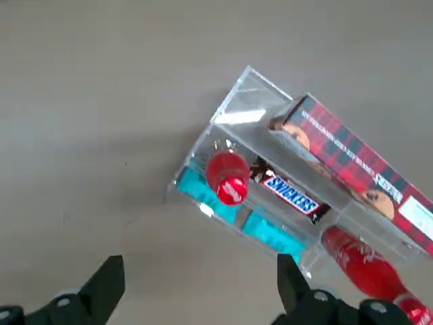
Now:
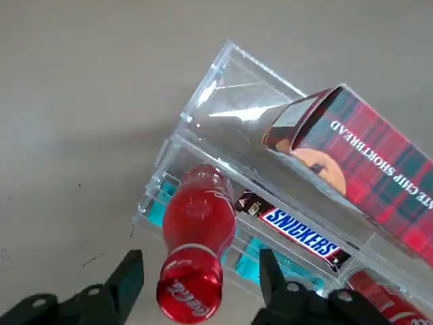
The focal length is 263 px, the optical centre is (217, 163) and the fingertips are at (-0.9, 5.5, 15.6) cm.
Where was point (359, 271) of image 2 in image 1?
[332, 226]
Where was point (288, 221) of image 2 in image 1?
[282, 186]
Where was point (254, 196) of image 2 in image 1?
[259, 167]
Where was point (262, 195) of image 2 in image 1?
[265, 162]
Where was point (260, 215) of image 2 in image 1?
[262, 181]
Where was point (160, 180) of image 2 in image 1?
[190, 159]
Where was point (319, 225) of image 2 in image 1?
[304, 189]
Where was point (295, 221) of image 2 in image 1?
[287, 186]
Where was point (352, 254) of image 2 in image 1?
[327, 211]
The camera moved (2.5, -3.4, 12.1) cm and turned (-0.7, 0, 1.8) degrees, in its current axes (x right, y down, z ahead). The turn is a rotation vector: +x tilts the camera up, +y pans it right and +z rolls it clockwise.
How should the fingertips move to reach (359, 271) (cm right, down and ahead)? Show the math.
Match in image 1: (332, 226)
Lens distortion: small
Corrected for the turn = (332, 226) rotated by (0.7, 0, -1.8) degrees = (334, 219)
Parallax in y = 219 − 271 = -52 px
Pixels from centre = 219 − 163 = 56 px
Depth = (focal length × move down − pixels from centre × move ahead) ÷ parallax = (263 × (-3.4) − 56 × 12.1) ÷ (-52) = (-894.2 − 677.6) ÷ (-52) = -1571.8 ÷ (-52) = 30.2 cm
Right of the camera ≈ 16.5 cm
Down from the camera ≈ 12.5 cm
Offset = (right, down, depth) − fingertips = (16.5, 12.5, 30.2) − (-0.9, 5.5, 15.6) = (17.4, 7.0, 14.6) cm
Between the fingers? no
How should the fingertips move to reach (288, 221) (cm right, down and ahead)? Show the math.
Match in image 1: (282, 186)
Lens distortion: small
Corrected for the turn = (282, 186) rotated by (0.7, 0, -1.8) degrees = (283, 181)
Parallax in y = 181 − 221 = -40 px
Pixels from centre = 181 − 163 = 18 px
Depth = (focal length × move down − pixels from centre × move ahead) ÷ parallax = (263 × (-3.4) − 18 × 12.1) ÷ (-40) = (-894.2 − 217.8) ÷ (-40) = -1112 ÷ (-40) = 27.8 cm
Right of the camera = (x − centre x) × depth ÷ focal length = (288 − 217) × 27.8 ÷ 263 = 7.5 cm
Down from the camera = (y − centre y) × depth ÷ focal length = (221 − 163) × 27.8 ÷ 263 = 6.1 cm
Offset = (right, down, depth) − fingertips = (7.5, 6.1, 27.8) − (-0.9, 5.5, 15.6) = (8.4, 0.6, 12.2) cm
Between the fingers? no
